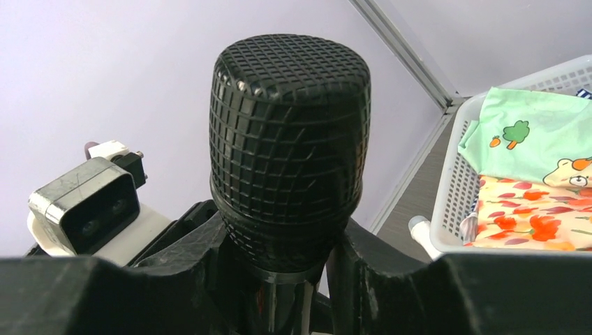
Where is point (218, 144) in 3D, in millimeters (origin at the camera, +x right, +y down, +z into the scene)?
(-20, -7, 82)

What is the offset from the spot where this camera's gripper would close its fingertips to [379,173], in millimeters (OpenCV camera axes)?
(243, -12, 683)

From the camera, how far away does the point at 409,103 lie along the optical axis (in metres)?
0.839

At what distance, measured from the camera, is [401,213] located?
28.40 inches

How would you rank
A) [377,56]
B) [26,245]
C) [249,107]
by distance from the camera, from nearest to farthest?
[249,107] → [26,245] → [377,56]

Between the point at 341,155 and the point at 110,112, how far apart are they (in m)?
0.624

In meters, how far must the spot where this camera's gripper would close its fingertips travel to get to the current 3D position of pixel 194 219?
0.070

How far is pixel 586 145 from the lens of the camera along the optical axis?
0.439 m

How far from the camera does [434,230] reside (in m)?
0.494

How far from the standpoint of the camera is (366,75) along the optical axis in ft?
0.260

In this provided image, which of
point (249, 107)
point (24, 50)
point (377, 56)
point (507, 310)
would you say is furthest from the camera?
point (377, 56)

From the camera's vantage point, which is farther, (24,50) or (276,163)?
(24,50)

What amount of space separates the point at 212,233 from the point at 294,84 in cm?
5.6

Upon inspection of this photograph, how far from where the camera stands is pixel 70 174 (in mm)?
153

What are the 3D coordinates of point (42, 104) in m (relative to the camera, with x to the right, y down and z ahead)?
(-0.448, -0.120, 0.536)

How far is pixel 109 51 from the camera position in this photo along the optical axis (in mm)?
562

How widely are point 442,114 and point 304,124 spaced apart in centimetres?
93.7

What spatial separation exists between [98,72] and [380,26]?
0.637 metres

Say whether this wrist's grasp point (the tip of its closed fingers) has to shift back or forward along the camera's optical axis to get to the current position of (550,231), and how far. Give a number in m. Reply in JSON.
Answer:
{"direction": "forward", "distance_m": 0.249}

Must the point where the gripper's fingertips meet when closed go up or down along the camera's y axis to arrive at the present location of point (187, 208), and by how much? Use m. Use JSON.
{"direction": "down", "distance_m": 0.062}

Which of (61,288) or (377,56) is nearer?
(61,288)

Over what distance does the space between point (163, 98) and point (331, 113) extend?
0.612 metres

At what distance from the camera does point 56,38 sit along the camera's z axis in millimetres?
530

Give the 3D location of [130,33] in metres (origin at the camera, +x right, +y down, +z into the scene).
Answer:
(-0.308, -0.262, 0.570)

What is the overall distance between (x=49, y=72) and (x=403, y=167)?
835 millimetres

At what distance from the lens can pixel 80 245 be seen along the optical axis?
0.157 metres

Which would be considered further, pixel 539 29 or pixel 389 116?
pixel 389 116
